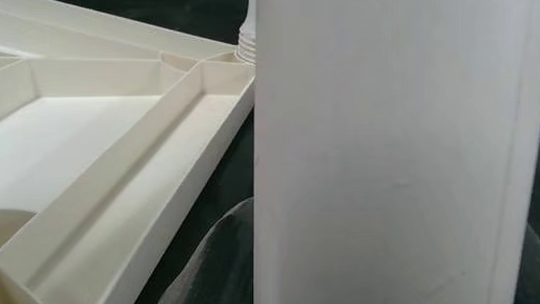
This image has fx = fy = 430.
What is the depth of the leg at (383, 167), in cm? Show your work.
Real size ≈ 3.8 cm
Opposite edges: (254, 166), (533, 169)
Apparent size = √((533 - 254)² + (169 - 166)²) = 279 px
Distance from the camera = focal length × real size / apparent size = 430 × 3.8 / 279 = 5.9 cm
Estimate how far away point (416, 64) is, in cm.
5.2
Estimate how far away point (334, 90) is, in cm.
5.4
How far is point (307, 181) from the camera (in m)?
0.056
